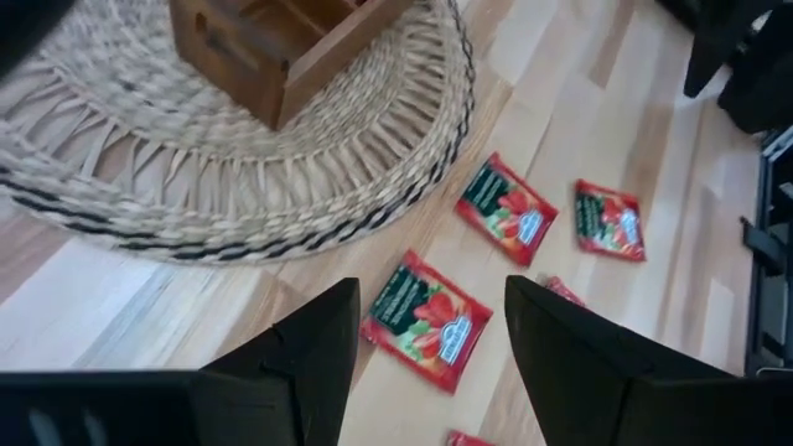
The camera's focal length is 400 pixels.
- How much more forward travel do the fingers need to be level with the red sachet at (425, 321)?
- 12.9 centimeters.
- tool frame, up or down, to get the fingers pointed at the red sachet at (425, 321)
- Down.
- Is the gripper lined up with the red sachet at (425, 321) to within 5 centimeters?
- No.
